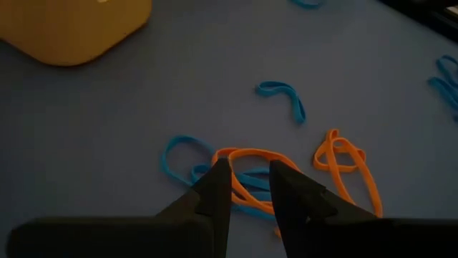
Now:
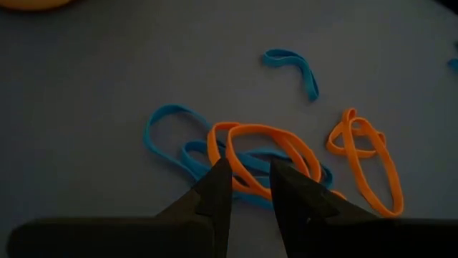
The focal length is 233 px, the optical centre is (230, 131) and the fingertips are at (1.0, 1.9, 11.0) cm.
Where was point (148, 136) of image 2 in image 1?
[164, 162]
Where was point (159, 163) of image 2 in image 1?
[173, 184]
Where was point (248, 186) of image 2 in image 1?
[245, 200]
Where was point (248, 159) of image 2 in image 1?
[244, 178]
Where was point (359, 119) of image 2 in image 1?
[341, 139]
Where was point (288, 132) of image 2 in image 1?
[279, 154]
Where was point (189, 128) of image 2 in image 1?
[197, 154]
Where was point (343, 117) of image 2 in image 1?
[326, 137]
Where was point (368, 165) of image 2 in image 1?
[350, 179]
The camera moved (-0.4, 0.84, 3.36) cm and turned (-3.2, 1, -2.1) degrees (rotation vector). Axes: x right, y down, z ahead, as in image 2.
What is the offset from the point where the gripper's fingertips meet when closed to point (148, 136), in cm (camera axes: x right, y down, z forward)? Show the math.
Same point in image 1: (164, 162)
Lens distortion: small
With the camera's turn undone = (164, 162) rotated by (3.2, -1, 2.1) degrees = (159, 146)
Shift in x = 159 - 148 = 11 px
Pixels from centre = 159 - 230 = -71 px
Depth = (focal length * move right - pixels from centre * move ahead) / shift = (233 * (-0.4) - (-71) * 3.36) / 11 = (-93.2 - (-238.56)) / 11 = 145.36 / 11 = 13.2 cm
Right of the camera = (x - centre x) * depth / focal length = (148 - 230) * 13.2 / 233 = -4.6 cm
Down from the camera = (y - centre y) * depth / focal length = (136 - 131) * 13.2 / 233 = 0.3 cm
From the fingertips = (right, down, depth) - fingertips = (-4.6, 0.3, 13.2) - (1.0, 1.9, 11.0) = (-5.6, -1.6, 2.2) cm
If I closed now, would that point be between the fingertips? no
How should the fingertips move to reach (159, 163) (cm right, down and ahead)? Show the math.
Same point in image 1: (173, 184)
Lens distortion: small
With the camera's turn undone = (173, 184) rotated by (3.2, -1, 2.1) degrees = (168, 169)
Shift in x = 168 - 159 = 9 px, too small to triangulate
Estimated depth ~ 13.1 cm
Right of the camera = (x - centre x) * depth / focal length = (159 - 230) * 13.1 / 233 = -4.0 cm
Down from the camera = (y - centre y) * depth / focal length = (163 - 131) * 13.1 / 233 = 1.8 cm
From the fingertips = (right, down, depth) - fingertips = (-4.0, 1.8, 13.1) - (1.0, 1.9, 11.0) = (-5.0, -0.1, 2.1) cm
If I closed now, would that point be between the fingertips? no
